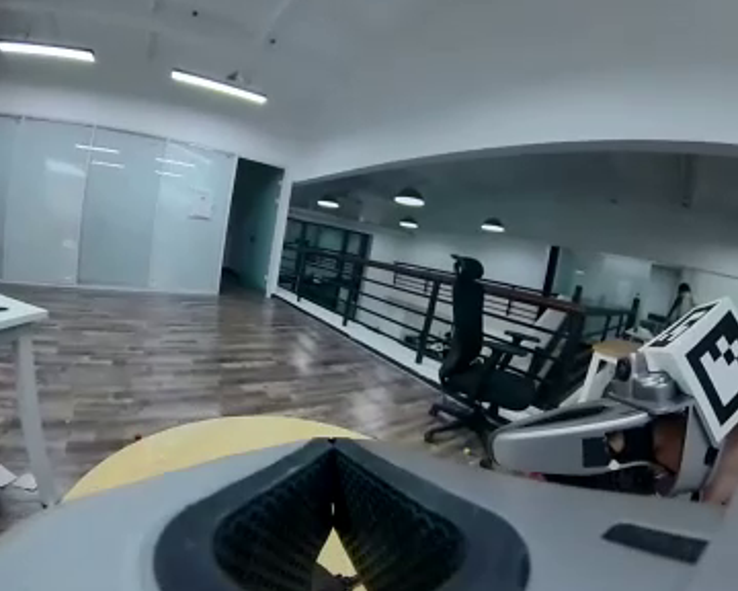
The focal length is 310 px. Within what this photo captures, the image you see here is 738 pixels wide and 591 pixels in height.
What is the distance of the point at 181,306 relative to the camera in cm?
369.7

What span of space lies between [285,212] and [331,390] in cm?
372.4

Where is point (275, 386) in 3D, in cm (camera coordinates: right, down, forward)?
(-69.4, 69.6, 221.4)

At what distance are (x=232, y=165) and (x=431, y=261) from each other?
12.228 ft

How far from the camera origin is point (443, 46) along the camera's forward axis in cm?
272.4

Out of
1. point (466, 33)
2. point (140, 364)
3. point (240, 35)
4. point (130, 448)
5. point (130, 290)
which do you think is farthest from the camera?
point (130, 290)

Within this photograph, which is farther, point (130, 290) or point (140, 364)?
point (130, 290)

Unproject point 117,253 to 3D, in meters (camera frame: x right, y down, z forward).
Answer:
(-3.628, -0.608, 3.617)

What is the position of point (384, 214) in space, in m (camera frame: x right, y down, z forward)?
(0.278, -1.392, 5.230)

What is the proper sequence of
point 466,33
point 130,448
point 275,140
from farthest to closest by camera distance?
1. point 275,140
2. point 466,33
3. point 130,448

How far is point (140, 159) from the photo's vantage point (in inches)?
140.61

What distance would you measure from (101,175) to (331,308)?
13.173 ft

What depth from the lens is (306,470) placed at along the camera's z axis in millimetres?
88

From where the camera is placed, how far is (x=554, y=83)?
2064mm

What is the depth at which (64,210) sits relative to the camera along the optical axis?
3.000 metres

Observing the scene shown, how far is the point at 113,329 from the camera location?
2437 mm

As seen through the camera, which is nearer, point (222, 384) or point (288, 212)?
point (222, 384)

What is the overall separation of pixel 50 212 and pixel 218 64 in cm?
326.1

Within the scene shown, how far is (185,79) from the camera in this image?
113.47 inches

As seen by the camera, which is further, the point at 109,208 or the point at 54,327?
the point at 109,208

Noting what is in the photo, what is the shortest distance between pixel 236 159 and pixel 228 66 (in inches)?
57.78

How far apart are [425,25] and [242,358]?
403.2 centimetres

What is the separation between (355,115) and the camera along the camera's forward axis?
3.934 m
